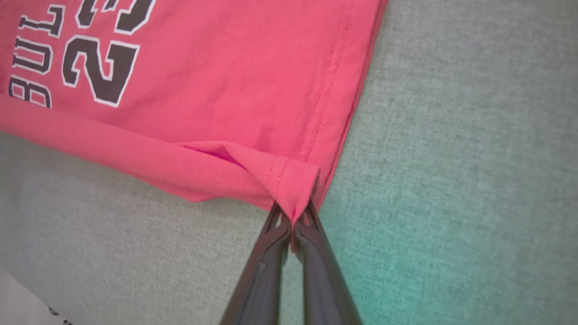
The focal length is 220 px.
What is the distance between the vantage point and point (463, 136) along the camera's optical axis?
96 mm

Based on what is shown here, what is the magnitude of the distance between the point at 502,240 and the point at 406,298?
0.048 metres

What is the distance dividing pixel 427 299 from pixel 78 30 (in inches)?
11.22

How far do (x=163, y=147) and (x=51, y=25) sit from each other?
6.90 inches

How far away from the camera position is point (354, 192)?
0.350 ft

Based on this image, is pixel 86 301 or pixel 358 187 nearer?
pixel 358 187

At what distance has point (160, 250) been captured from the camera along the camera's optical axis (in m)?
0.137

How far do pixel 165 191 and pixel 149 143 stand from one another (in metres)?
0.031

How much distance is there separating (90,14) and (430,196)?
25.2 centimetres

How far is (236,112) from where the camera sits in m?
0.124

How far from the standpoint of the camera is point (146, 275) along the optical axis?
0.465ft

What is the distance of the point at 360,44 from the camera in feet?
0.339

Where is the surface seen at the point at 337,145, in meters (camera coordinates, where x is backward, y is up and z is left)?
(-0.107, 0.017, -0.024)

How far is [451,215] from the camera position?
9.7 centimetres

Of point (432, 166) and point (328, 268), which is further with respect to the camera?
point (432, 166)

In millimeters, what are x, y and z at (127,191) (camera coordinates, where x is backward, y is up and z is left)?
(-144, -7, 106)

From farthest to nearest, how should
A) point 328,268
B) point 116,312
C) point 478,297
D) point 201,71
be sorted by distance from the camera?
point 116,312 > point 201,71 > point 478,297 > point 328,268

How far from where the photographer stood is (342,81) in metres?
0.107

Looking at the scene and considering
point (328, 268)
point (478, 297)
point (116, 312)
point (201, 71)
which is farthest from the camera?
point (116, 312)

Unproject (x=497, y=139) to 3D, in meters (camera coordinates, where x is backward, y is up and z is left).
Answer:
(-0.093, 0.018, -0.090)

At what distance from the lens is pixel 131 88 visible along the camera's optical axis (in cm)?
14.2

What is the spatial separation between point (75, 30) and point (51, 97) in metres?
0.055
